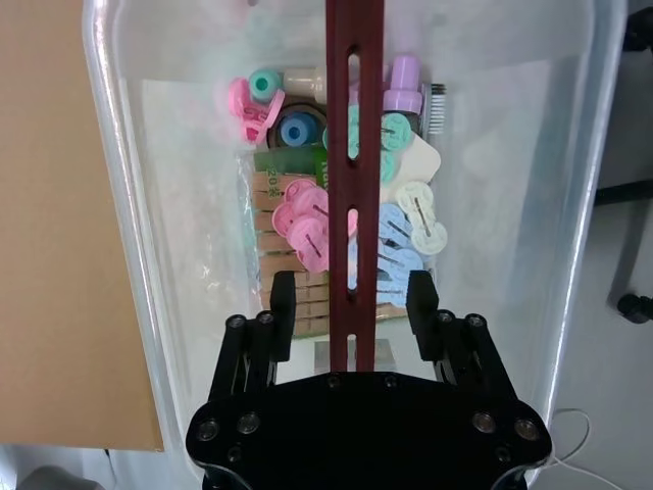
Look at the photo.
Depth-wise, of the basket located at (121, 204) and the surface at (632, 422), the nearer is the basket located at (121, 204).
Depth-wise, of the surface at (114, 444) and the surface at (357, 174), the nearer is the surface at (357, 174).
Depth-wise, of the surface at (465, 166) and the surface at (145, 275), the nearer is the surface at (145, 275).
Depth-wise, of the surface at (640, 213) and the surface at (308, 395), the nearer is the surface at (308, 395).
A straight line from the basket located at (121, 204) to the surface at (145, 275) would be 3 cm long.
